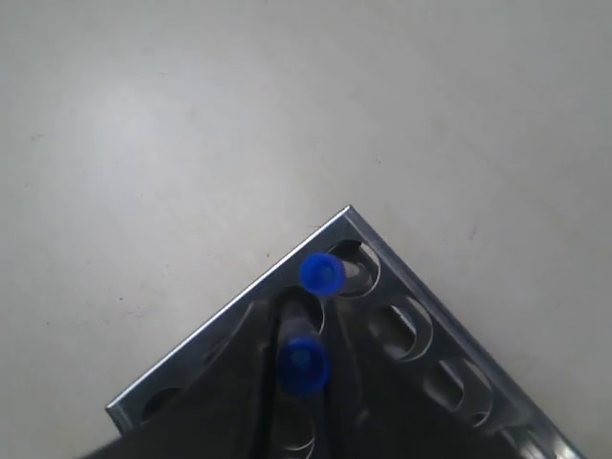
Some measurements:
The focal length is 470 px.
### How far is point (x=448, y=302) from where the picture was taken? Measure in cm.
I'd say 24.1 centimeters.

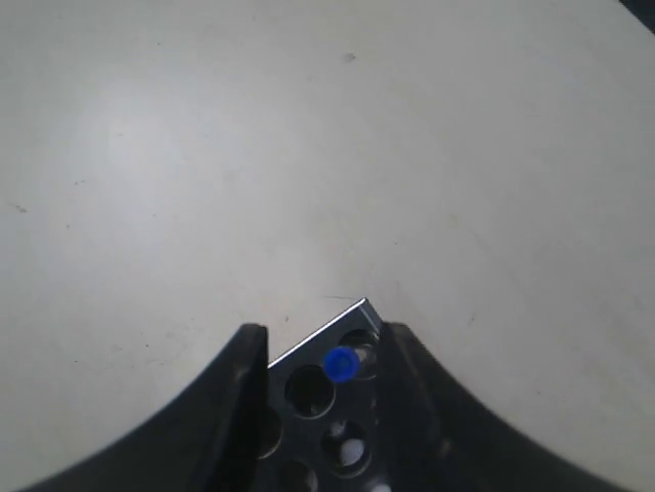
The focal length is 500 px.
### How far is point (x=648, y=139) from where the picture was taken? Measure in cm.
I'd say 33.5 centimeters.

